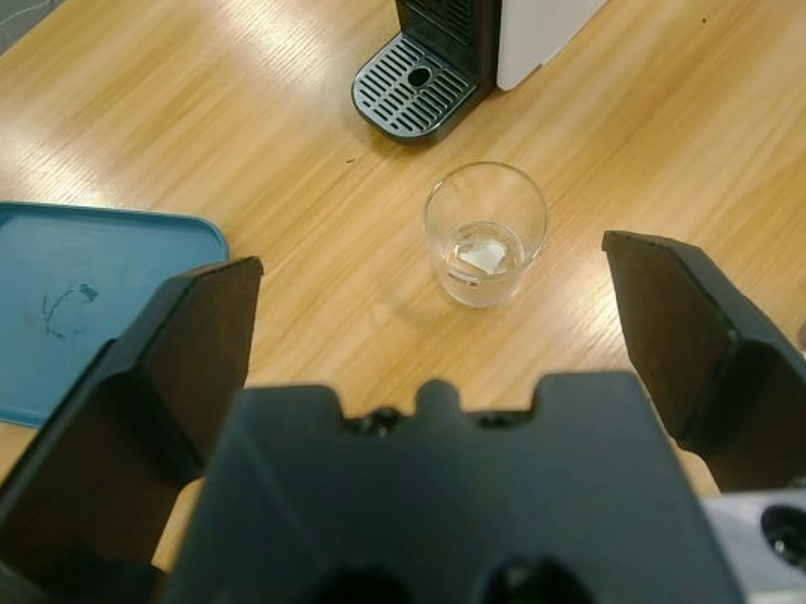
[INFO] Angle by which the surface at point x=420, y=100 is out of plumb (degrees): 89
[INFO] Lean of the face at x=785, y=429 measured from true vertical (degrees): 9
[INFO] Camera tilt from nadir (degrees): 16
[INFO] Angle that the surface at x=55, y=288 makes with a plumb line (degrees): 90
